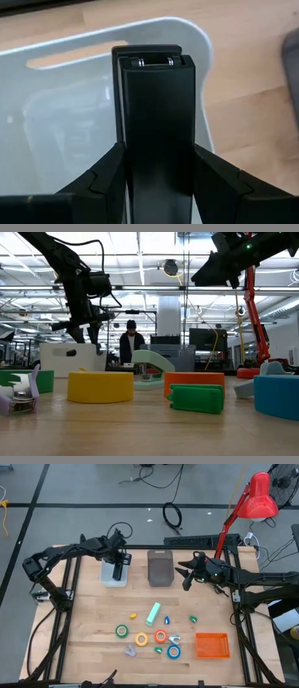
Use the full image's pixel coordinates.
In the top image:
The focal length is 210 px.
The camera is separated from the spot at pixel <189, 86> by 8.3 centimeters.
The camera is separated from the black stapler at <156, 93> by 8.1 centimeters.
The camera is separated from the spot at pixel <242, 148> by 20.0 centimeters.
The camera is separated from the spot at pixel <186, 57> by 9.0 centimeters.
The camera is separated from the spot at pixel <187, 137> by 8.7 centimeters.
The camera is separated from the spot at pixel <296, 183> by 21.0 centimeters.
